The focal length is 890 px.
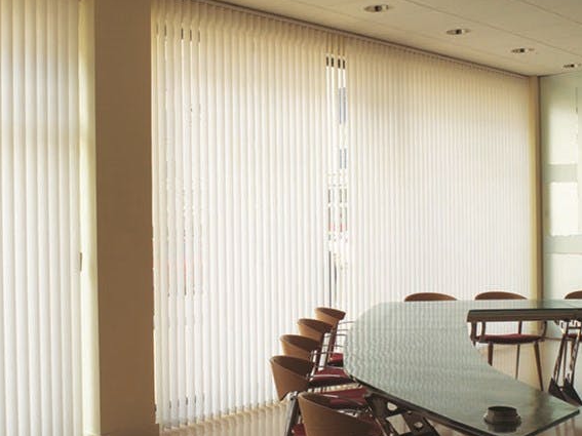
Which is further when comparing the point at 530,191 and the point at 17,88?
the point at 530,191

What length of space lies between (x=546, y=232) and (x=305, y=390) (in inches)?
306

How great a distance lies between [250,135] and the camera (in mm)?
7277

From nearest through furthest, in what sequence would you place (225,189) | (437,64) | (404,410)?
1. (404,410)
2. (225,189)
3. (437,64)

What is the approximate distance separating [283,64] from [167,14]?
1.32m

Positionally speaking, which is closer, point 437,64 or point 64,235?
point 64,235

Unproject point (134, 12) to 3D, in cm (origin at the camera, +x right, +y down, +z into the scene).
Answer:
(-110, -144, 624)

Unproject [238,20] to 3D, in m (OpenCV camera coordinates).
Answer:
(-0.42, -1.60, 7.20)

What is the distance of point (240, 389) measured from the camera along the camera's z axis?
711cm

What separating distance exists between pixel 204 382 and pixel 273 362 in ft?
7.53

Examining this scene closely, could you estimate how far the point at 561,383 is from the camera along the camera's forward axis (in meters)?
8.09

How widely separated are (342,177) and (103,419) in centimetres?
340

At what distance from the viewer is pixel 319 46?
805 cm

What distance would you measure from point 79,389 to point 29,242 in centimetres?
108

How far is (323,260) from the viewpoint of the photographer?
8.00 meters

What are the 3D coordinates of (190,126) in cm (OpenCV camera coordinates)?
(-77, -70, 679)

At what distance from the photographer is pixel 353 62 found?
8.47 metres

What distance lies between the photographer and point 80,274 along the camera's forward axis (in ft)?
19.9

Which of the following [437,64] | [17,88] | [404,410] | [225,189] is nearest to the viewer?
[404,410]

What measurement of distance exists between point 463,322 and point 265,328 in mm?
1940

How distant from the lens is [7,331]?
5.58 meters

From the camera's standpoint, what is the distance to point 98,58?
19.7ft

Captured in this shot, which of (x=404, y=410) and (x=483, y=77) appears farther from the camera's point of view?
(x=483, y=77)
